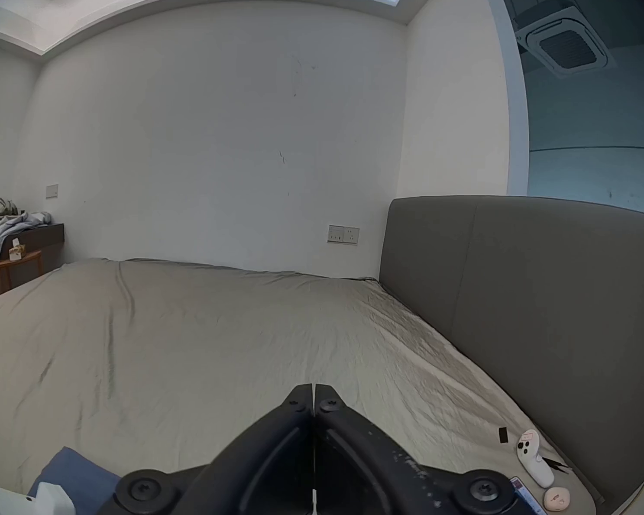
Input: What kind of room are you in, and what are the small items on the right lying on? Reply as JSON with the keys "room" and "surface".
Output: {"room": "bedroom", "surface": "bed"}
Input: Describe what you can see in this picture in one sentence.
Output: A black two-fingered gripper reaches over a bed with a plain beige-grey sheet and a grey headboard, next to a white wall with sockets, with a few small items lying near the headboard.
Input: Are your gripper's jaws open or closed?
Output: They are closed, or very nearly so.
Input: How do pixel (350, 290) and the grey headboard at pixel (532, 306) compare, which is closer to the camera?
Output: grey headboard at pixel (532, 306)
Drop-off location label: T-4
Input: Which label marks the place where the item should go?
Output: T-4
